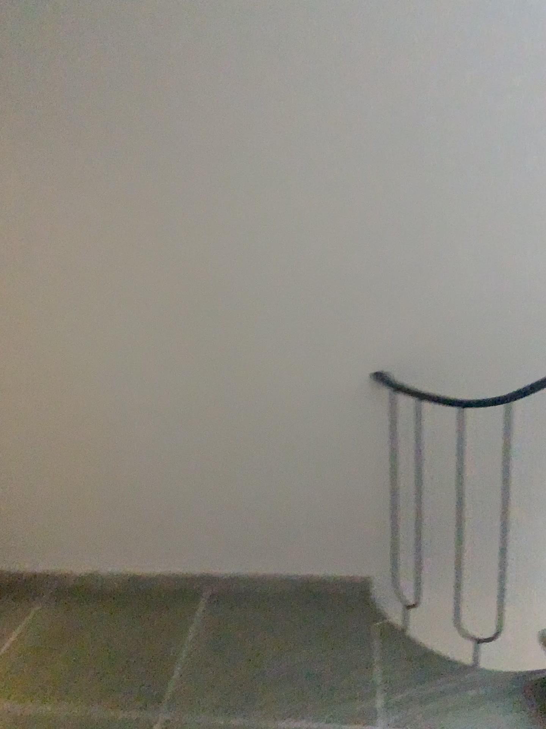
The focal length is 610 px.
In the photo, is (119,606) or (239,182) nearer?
(239,182)

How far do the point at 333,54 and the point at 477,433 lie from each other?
4.77ft

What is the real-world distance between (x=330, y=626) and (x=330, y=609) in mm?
108

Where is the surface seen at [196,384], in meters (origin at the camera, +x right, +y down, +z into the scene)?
(-0.30, 0.11, 2.39)

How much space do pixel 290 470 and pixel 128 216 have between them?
116 cm

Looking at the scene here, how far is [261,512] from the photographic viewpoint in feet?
8.10

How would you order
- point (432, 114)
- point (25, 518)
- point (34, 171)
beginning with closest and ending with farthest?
point (432, 114) < point (34, 171) < point (25, 518)

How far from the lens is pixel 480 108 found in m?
2.05

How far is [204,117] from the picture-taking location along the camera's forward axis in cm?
217

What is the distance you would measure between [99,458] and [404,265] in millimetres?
1446

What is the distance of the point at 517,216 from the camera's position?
2111 millimetres

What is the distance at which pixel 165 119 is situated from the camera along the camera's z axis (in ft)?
7.18

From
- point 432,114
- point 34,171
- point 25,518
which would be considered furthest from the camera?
point 25,518

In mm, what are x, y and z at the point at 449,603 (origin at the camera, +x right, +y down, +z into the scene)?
(718, 999, 2453)

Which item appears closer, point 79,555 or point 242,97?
point 242,97

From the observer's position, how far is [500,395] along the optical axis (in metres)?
2.25

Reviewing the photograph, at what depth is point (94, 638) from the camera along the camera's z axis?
2.24m

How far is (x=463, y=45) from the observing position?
6.61 feet

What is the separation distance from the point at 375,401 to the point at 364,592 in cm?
80

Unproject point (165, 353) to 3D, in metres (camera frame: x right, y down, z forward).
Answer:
(-0.42, -0.01, 2.38)

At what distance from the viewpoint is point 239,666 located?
205 cm

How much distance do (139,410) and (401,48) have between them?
1633 mm

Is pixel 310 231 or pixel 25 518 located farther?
pixel 25 518
